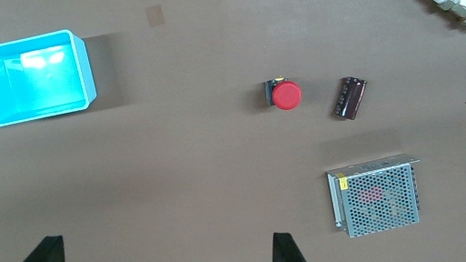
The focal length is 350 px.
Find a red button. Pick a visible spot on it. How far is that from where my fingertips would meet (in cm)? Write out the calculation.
Where the fingertips would meet: at (170, 242), depth ≈ 16.4 cm
Red button: at (287, 91), depth ≈ 47.0 cm
Ahead = object depth - fingertip depth = 47.0 - 16.4 = 30.6 cm
Right of the fingertips ≈ 13.7 cm
Down from the fingertips ≈ -8.6 cm
Distance = √(ahead² + right² + down²) = √(30.6² + 13.7² + (-8.6)²) = 34.6 cm
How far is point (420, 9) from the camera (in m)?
0.527
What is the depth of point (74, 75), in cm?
54.0
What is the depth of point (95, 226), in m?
0.574
